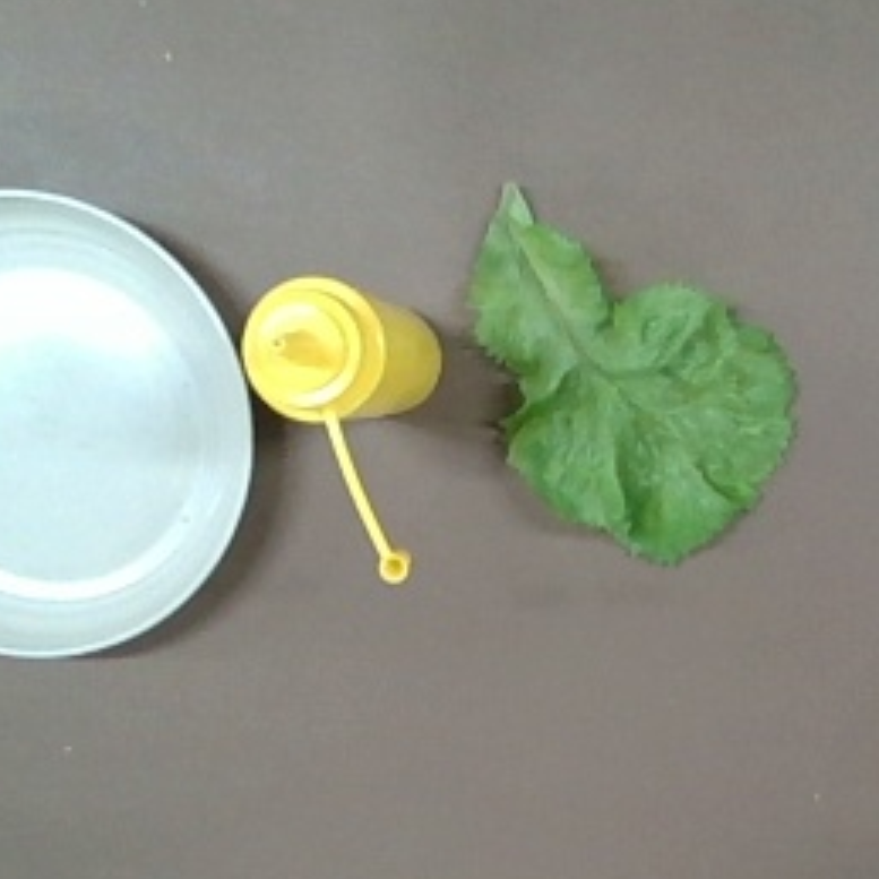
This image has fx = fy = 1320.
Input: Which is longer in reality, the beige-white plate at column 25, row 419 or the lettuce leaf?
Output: beige-white plate
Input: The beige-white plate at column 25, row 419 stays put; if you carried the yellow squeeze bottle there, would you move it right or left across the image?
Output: left
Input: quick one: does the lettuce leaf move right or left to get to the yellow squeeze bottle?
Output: left
